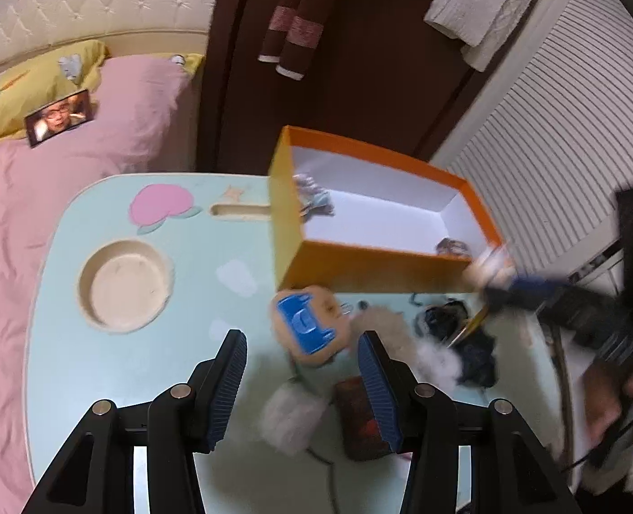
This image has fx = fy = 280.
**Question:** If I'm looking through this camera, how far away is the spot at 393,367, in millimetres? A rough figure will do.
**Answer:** about 88mm

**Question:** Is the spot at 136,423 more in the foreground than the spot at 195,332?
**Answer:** yep

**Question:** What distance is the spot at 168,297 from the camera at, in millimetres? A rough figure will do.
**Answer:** about 169mm

